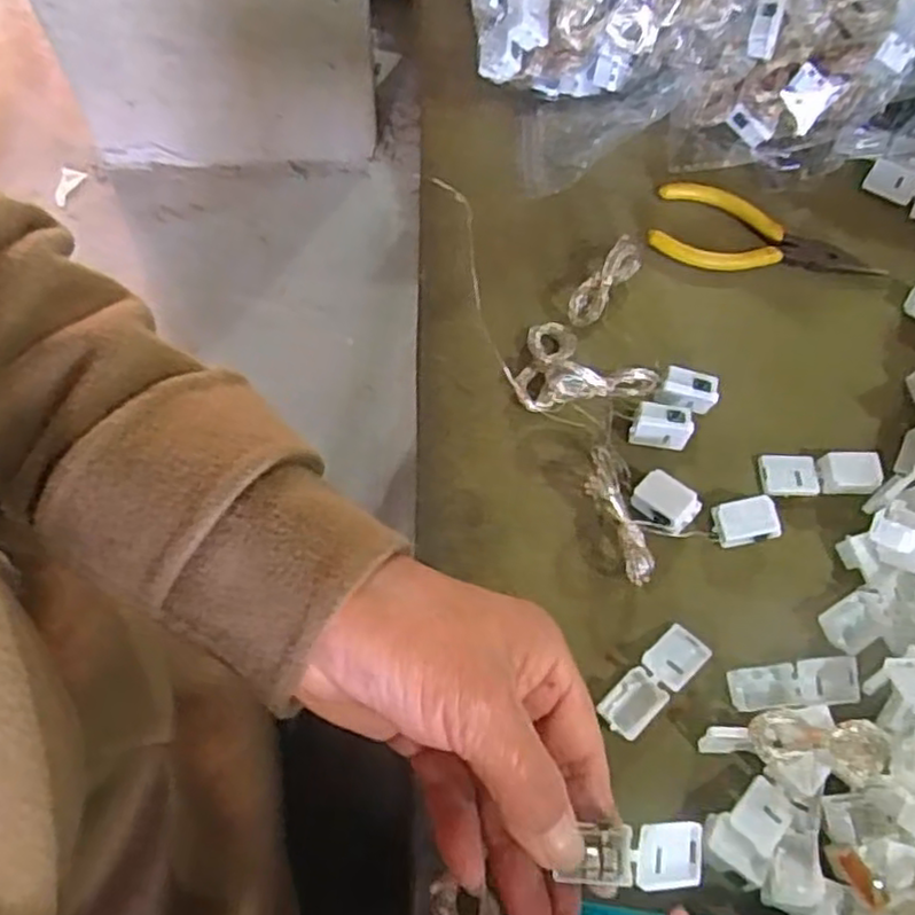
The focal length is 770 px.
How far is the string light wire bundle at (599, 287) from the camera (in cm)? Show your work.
Opposite edges: (637, 241), (570, 324)
Actual size across the line of sight ≈ 5.3 cm
Size in pixels = √((637 - 570)² + (324 - 241)²) = 107 px
Depth = focal length × actual size / size in pixels = 770 × 5.3 / 107 = 38.1 cm
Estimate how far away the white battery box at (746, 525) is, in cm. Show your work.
Opposite edges: (712, 530), (778, 514)
Actual size across the line of sight ≈ 3.1 cm
Size in pixels = √((778 - 712)² + (530 - 514)²) = 68 px
Depth = focal length × actual size / size in pixels = 770 × 3.1 / 68 = 35.1 cm
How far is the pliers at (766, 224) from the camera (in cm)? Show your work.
Opposite edges: (656, 230), (876, 276)
Actual size across the line of sight ≈ 12.1 cm
Size in pixels = √((876 - 656)² + (276 - 230)²) = 225 px
Depth = focal length × actual size / size in pixels = 770 × 12.1 / 225 = 41.4 cm
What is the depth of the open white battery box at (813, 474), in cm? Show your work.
Opposite edges: (760, 476), (883, 472)
Actual size across the line of sight ≈ 5.8 cm
Size in pixels = √((883 - 760)² + (476 - 472)²) = 123 px
Depth = focal length × actual size / size in pixels = 770 × 5.8 / 123 = 36.3 cm
